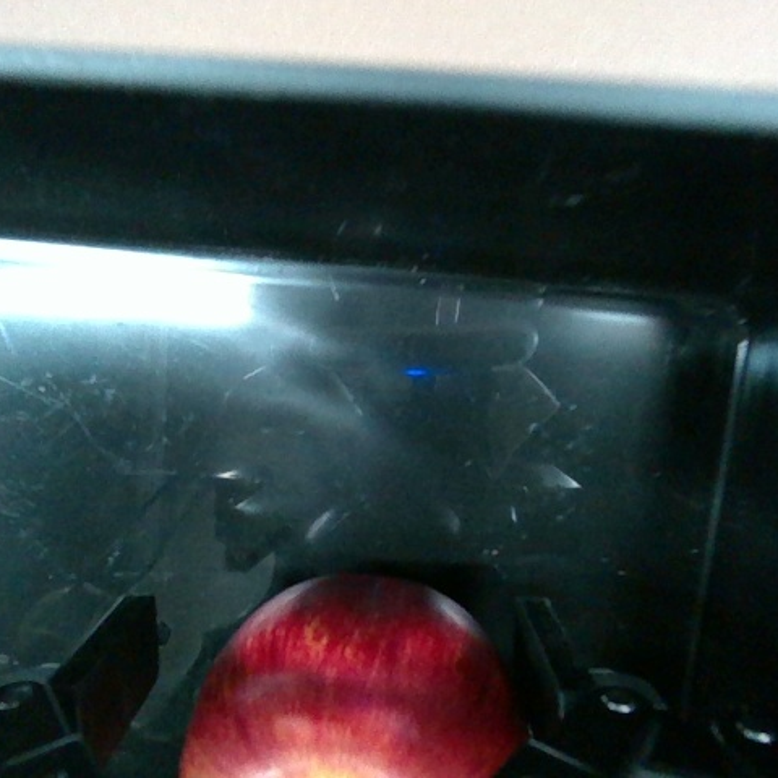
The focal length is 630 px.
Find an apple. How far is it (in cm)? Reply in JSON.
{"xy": [357, 676], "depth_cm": 10.9}
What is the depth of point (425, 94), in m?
0.067
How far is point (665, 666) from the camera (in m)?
0.165
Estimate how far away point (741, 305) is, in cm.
15.3
